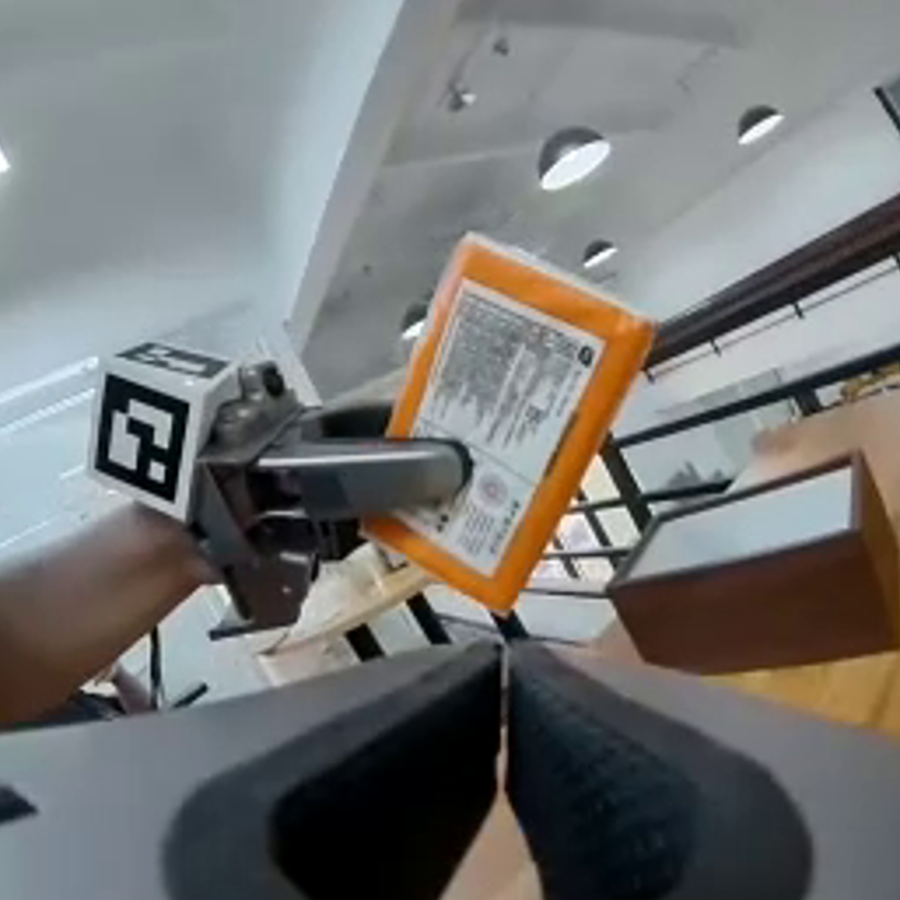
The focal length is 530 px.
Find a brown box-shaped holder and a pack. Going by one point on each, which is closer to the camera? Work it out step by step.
Brown box-shaped holder: at (761, 572), depth ≈ 32.6 cm
Pack: at (513, 407), depth ≈ 23.3 cm
Depths: 23.3 < 32.6
Closer: pack
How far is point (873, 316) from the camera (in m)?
5.413
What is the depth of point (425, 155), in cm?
439.7
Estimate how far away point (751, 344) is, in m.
6.610
